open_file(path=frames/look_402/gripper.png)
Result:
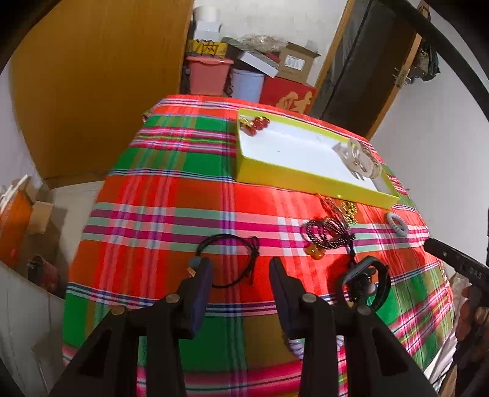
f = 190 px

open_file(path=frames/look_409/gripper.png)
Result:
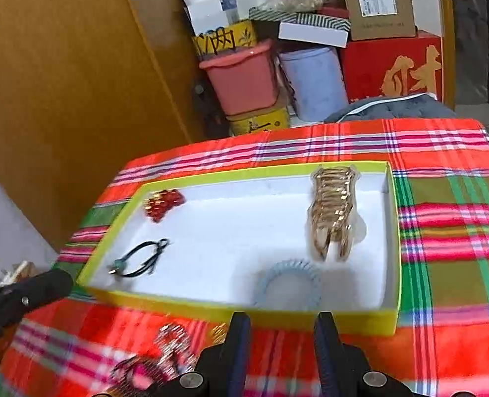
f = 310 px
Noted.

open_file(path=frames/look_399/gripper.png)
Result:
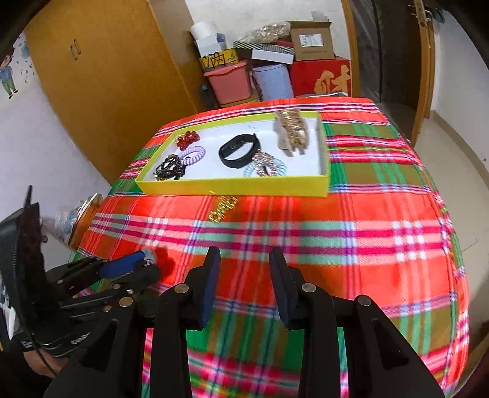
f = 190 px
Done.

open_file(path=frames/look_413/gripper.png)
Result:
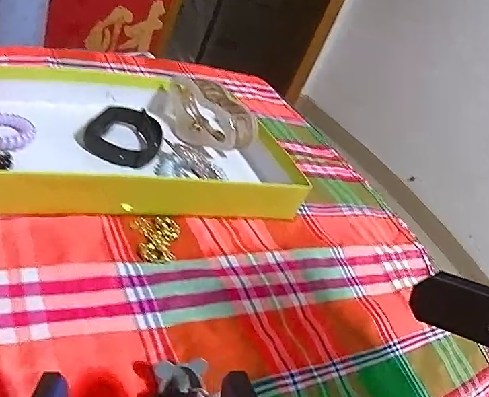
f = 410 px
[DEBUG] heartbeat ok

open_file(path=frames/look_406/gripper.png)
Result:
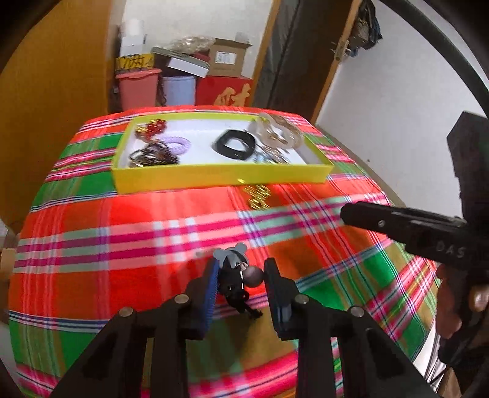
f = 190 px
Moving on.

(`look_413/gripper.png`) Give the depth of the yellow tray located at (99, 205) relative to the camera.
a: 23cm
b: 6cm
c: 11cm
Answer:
a
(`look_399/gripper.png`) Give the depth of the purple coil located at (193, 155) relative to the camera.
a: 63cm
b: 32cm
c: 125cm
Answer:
b
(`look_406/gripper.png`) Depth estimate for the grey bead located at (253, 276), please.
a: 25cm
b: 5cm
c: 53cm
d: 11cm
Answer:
d
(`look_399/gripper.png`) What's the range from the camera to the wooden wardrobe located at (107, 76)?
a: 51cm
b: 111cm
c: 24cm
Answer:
a
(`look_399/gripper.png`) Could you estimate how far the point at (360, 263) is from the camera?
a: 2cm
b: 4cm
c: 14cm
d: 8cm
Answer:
c
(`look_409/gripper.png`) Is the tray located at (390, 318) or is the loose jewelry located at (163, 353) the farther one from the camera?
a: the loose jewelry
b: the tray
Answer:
a
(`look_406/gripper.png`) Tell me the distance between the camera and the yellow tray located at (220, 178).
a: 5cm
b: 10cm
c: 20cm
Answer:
c
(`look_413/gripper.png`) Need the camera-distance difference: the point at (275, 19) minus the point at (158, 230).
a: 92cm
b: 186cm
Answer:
b
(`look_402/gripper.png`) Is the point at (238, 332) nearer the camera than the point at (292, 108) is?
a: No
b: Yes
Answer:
b
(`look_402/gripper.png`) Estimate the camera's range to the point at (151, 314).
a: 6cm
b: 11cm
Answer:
a
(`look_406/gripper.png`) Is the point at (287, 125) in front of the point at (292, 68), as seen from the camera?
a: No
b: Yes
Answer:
b
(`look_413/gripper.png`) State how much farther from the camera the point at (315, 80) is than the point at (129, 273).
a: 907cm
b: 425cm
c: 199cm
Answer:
c
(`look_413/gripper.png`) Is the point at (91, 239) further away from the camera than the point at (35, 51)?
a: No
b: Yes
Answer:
a
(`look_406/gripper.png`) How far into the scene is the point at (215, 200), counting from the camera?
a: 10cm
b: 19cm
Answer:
b
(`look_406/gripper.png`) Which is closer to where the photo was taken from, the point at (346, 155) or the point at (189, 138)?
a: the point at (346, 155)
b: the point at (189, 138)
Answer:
b
